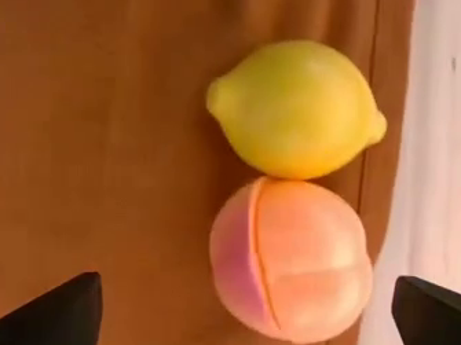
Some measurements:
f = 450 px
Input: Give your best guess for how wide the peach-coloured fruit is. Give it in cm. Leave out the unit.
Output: 5.3
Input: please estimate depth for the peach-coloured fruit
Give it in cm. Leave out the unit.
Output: 13.4
